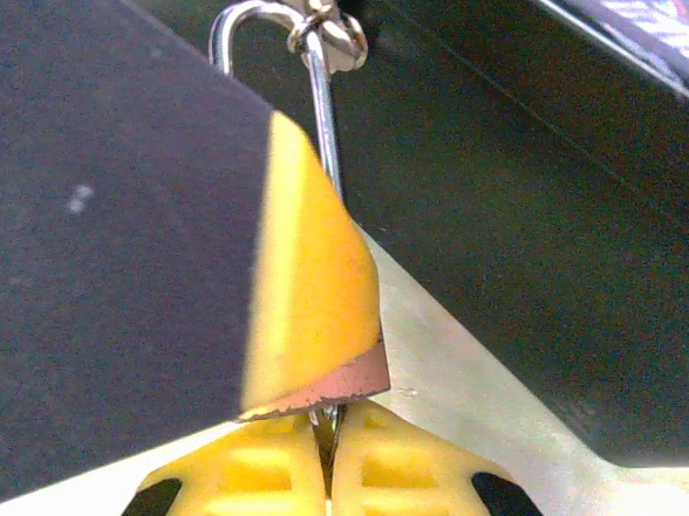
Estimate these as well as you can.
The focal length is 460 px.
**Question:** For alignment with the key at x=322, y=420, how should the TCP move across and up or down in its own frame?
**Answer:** 0.1cm left, 1.0cm up

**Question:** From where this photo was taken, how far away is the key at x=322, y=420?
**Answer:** around 8.1cm

